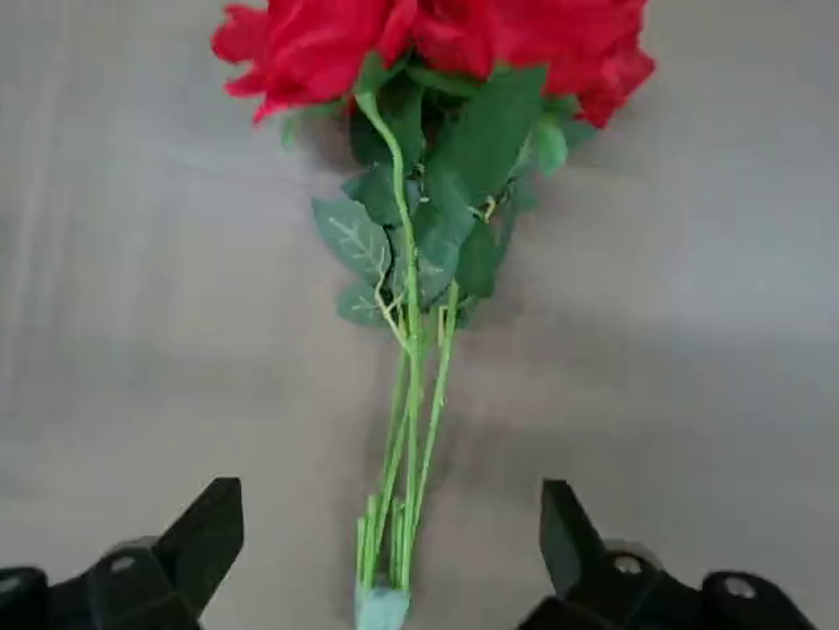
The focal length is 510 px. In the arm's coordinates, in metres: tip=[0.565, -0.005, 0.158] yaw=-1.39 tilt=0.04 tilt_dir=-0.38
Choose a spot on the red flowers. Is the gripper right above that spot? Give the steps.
Red flowers: at (426, 197)
Spot straight below the gripper: (407, 387)
Error right in the picture ≈ 0.011 m
Error up in the picture ≈ 0.102 m
Picture right, in the arm's axes = (cos(yaw), sin(yaw)) = (cos(-1.39), sin(-1.39)) = (0.180, -0.984)
Picture up, in the arm's axes = (-sin(yaw), cos(yaw)) = (0.984, 0.180)
Move = error right · picture right + error up · picture up = 0.011 · (0.180, -0.984) + 0.102 · (0.984, 0.180) = (0.102, 0.008) m
Goal = tip + move = (0.565, -0.005) + (0.102, 0.008) = (0.667, 0.003) m
Distance to move = √(0.102² + 0.008²) = 0.102 m
Lined up (within 0.02 m)? 0.102 ≥ 0.02, so no
